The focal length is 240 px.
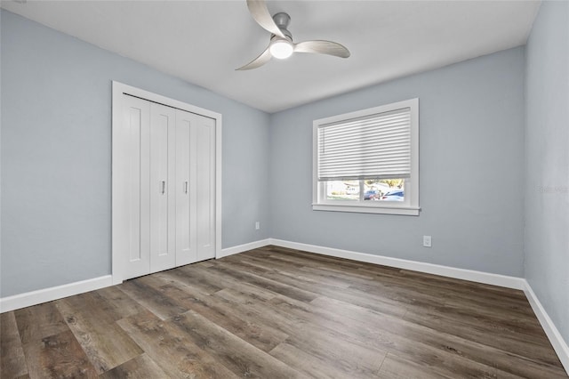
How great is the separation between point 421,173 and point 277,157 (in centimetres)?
247

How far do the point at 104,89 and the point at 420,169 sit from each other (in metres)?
3.78

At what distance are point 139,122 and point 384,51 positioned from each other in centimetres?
291

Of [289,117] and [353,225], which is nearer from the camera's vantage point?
[353,225]

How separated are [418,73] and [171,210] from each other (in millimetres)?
3673

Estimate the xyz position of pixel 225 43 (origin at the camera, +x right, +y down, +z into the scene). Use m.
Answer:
(-0.61, -1.50, 2.50)

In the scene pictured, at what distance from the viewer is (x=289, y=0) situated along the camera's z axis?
1.91 meters

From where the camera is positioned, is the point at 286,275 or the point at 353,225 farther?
the point at 353,225

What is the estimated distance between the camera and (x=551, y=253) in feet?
5.50

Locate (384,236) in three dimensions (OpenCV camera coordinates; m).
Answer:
(1.38, 0.64, 3.38)

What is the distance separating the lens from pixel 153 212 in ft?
10.1

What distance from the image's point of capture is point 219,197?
12.6ft

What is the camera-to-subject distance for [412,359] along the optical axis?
148cm

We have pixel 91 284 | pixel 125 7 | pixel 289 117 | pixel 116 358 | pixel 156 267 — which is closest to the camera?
pixel 116 358

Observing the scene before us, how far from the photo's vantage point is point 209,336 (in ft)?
5.65

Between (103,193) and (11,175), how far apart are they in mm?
682

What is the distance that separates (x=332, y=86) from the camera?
11.6ft

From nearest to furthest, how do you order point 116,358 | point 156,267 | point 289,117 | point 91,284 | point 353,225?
point 116,358, point 91,284, point 156,267, point 353,225, point 289,117

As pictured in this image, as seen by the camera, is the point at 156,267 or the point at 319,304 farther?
the point at 156,267

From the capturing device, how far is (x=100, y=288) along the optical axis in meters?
2.54

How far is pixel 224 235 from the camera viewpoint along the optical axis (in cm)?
393

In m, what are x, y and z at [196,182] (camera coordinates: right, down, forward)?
(-1.27, -0.10, 3.55)

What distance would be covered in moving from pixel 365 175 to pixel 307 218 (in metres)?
1.25
